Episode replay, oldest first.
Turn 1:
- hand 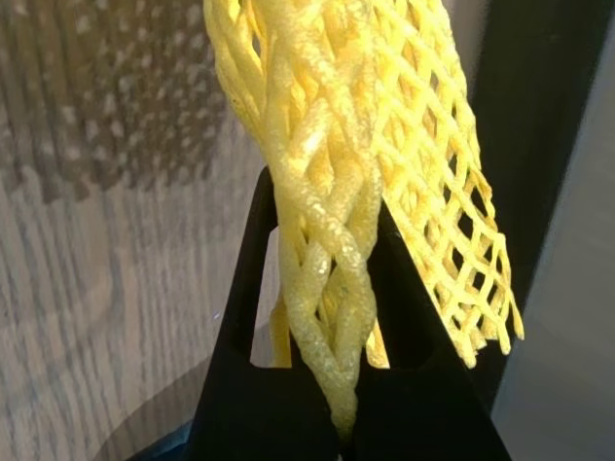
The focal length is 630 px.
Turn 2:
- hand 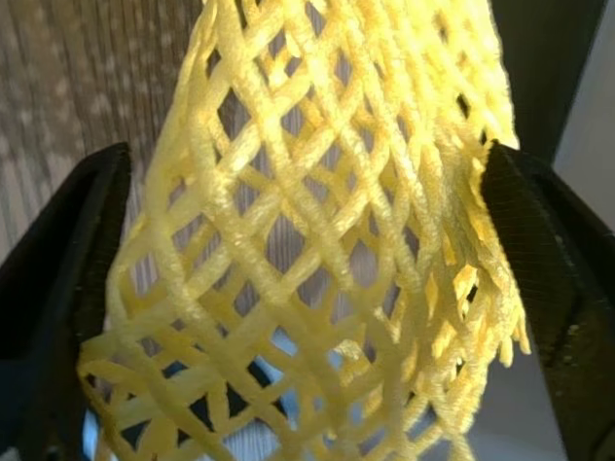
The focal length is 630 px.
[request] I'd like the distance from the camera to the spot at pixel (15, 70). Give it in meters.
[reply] 0.164
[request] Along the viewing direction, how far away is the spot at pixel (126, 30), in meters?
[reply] 0.184
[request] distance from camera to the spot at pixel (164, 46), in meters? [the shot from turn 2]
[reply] 0.198
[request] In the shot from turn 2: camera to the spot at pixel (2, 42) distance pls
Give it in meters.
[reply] 0.157
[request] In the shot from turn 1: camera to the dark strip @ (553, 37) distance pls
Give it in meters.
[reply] 0.315
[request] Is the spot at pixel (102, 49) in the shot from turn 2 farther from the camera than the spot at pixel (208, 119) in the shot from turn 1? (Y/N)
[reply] N
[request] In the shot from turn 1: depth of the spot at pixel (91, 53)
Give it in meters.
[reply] 0.174
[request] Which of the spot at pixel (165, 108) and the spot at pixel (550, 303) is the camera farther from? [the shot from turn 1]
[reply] spot at pixel (550, 303)
